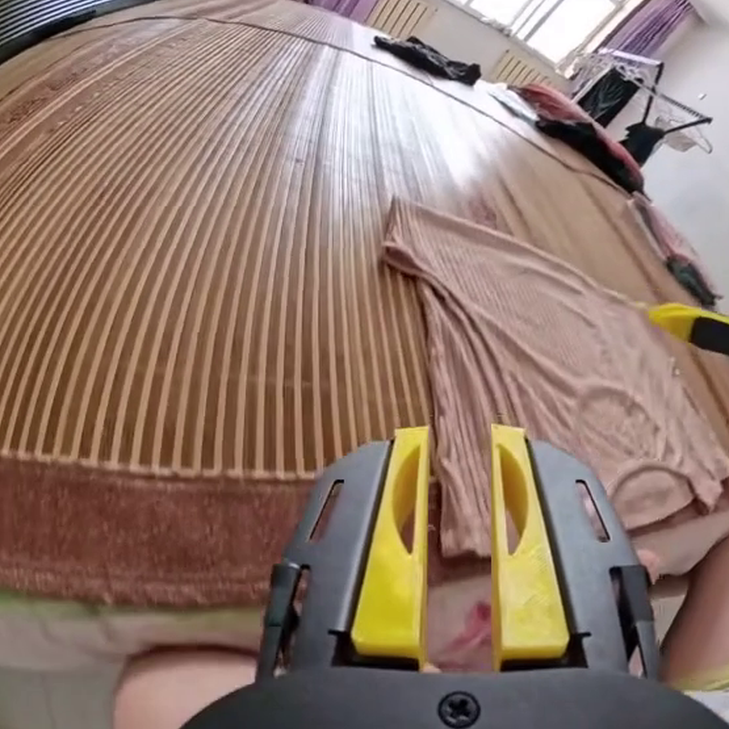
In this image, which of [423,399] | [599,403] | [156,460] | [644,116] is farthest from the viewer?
[644,116]

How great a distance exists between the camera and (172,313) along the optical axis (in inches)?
11.21

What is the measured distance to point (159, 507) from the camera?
0.662 ft

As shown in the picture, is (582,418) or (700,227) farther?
(700,227)

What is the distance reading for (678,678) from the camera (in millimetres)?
332

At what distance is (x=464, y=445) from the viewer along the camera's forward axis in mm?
305

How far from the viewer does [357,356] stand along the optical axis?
32.6 cm

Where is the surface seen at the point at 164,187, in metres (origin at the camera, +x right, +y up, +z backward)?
(-0.221, 0.193, -0.363)

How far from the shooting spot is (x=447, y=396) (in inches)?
12.70

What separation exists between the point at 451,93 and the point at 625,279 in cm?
87.1

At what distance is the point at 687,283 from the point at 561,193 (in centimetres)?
67.0

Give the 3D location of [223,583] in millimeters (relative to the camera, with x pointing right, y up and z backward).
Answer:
(-89, -122, -189)

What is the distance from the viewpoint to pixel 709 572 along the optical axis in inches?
17.54

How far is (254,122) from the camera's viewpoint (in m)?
0.508

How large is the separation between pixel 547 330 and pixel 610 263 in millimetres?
503

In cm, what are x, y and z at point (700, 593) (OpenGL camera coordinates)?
(65.5, -44.3, -43.3)

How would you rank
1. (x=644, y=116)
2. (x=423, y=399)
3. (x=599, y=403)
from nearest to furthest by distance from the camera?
(x=423, y=399) → (x=599, y=403) → (x=644, y=116)

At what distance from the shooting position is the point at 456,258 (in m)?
0.460

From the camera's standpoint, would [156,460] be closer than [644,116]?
Yes

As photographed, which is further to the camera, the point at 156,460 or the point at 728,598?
the point at 728,598

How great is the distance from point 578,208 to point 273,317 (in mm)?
991

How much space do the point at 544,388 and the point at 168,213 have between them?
438 mm

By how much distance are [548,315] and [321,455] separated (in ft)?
1.256
